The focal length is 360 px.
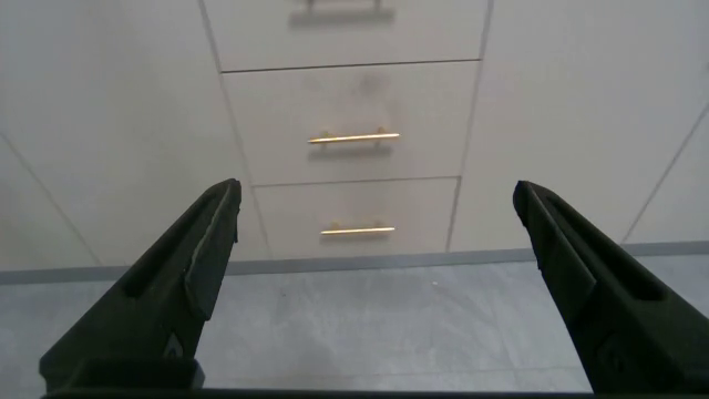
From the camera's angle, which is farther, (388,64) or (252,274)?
(252,274)

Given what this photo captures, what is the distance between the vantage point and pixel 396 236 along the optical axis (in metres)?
0.817

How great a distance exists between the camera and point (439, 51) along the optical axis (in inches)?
21.74

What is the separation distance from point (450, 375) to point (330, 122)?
56.6cm

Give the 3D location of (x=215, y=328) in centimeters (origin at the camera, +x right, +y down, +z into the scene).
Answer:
(-32.1, 30.1, 84.6)

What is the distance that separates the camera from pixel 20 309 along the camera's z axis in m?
0.903

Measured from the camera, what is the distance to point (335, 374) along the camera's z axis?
76.4 cm

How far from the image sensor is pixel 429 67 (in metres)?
0.567

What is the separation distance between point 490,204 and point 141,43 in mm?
689

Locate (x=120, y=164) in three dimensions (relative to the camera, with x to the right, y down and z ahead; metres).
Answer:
(-0.432, -0.065, 0.672)

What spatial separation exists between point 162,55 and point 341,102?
281 millimetres

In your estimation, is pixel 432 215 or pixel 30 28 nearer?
pixel 30 28

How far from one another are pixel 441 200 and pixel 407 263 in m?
0.250

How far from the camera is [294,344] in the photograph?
80.8 cm

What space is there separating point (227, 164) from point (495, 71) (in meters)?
0.491

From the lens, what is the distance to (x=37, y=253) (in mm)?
818

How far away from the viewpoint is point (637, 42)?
1.816 ft

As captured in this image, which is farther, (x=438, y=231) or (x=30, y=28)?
(x=438, y=231)

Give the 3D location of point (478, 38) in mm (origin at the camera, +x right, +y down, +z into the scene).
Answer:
(186, -241, 541)

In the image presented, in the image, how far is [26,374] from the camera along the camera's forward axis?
78.6 cm

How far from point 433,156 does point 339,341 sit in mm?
455
